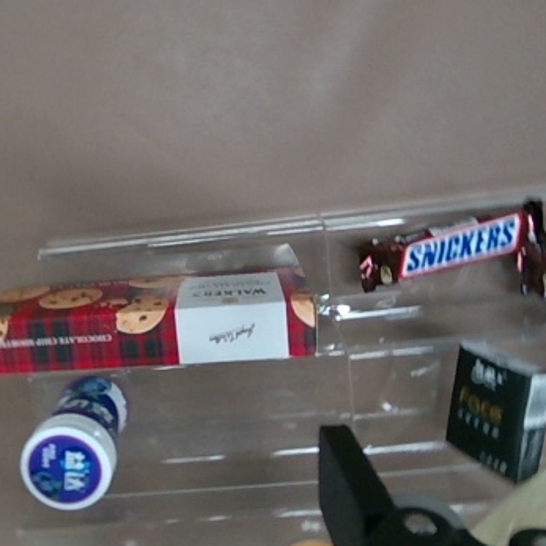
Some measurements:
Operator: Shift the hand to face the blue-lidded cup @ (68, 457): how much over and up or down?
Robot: left 6.1 cm and down 11.0 cm
